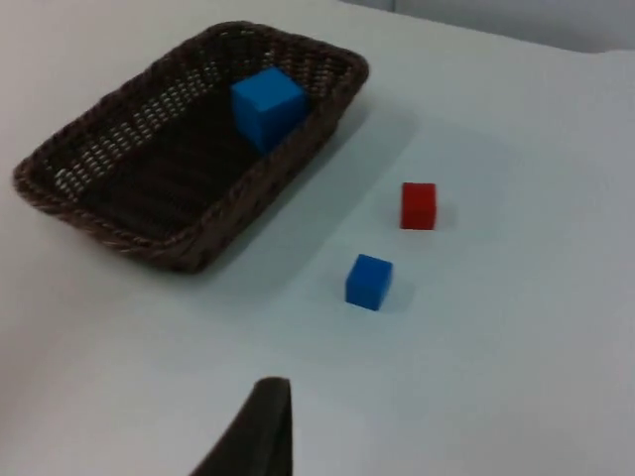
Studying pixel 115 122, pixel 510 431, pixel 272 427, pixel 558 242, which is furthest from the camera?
pixel 115 122

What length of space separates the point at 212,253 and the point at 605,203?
0.339 metres

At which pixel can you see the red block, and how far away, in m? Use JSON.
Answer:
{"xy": [417, 205], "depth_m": 0.500}

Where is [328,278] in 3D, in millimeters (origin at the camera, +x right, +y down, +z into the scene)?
(10, 19, 489)

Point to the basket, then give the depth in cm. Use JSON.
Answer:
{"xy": [130, 243], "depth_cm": 43.8}

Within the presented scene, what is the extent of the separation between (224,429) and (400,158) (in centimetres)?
30.8

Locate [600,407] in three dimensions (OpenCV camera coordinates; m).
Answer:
(0.189, 0.101, 0.405)

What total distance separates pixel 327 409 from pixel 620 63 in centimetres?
51.5

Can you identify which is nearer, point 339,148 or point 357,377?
point 357,377

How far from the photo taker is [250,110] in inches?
21.47

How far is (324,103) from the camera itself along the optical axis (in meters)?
0.527

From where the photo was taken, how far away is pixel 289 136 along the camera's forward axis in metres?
0.503

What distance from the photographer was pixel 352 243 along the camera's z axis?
51.2 cm

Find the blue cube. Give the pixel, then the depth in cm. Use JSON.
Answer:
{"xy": [269, 105], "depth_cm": 53.5}

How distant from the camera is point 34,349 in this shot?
45.8 centimetres

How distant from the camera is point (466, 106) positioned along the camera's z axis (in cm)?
62.8

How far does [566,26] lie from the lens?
2.319 ft

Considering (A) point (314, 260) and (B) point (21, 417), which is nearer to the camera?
(B) point (21, 417)

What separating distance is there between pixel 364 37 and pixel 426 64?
93mm

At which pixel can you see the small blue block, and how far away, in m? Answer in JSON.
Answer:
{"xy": [369, 283], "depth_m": 0.448}

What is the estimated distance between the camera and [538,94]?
2.083 feet
